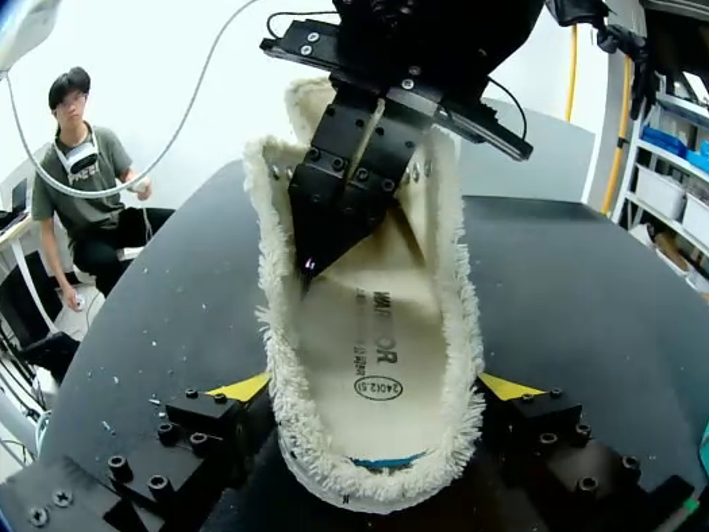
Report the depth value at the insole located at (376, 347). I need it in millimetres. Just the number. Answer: 114
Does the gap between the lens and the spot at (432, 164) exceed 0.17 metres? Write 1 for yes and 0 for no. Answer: 0
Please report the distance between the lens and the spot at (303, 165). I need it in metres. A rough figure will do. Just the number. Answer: 0.12
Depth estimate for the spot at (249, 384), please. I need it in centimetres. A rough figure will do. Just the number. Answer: 10
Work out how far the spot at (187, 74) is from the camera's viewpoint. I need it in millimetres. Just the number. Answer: 1078
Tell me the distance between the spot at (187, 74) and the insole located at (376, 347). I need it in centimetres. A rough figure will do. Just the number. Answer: 171
